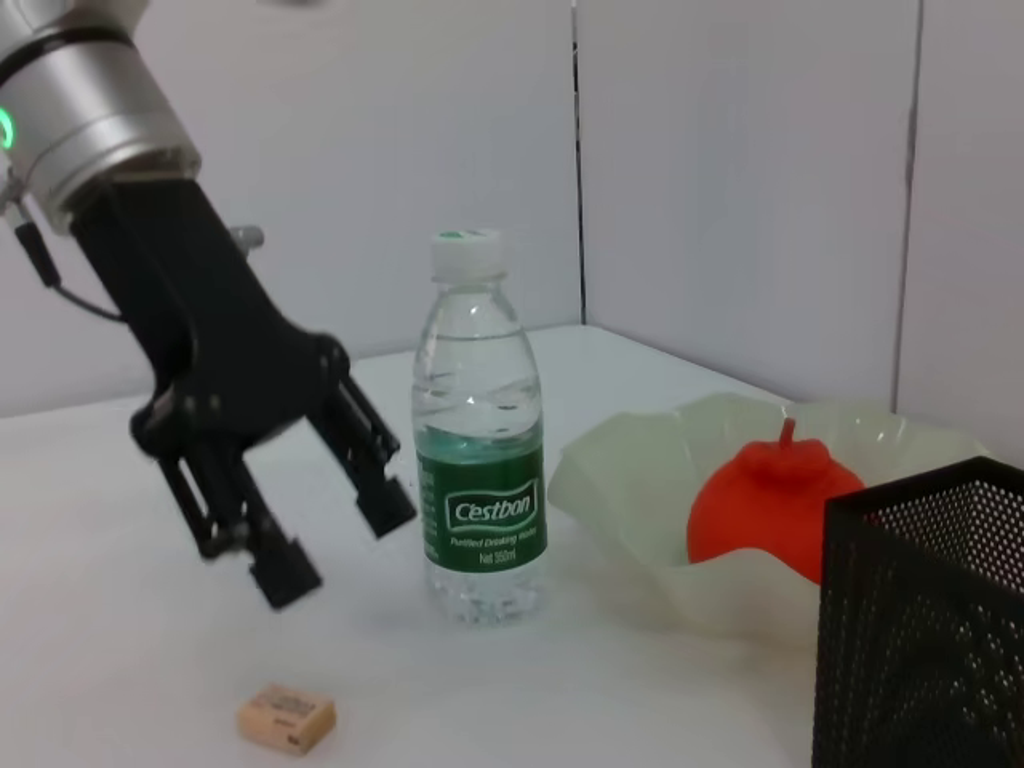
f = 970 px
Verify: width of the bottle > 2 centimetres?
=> yes
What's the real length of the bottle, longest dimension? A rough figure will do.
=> 18 centimetres
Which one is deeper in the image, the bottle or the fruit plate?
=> the fruit plate
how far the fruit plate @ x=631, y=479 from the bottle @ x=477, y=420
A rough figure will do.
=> 14 centimetres
